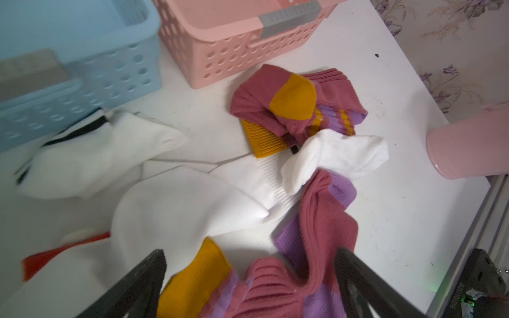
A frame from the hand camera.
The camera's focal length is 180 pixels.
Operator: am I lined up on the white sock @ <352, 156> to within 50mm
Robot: no
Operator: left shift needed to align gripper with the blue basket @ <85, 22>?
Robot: yes
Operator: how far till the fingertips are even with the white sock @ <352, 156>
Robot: ~12.5cm
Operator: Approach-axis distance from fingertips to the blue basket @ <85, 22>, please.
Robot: ~16.4cm
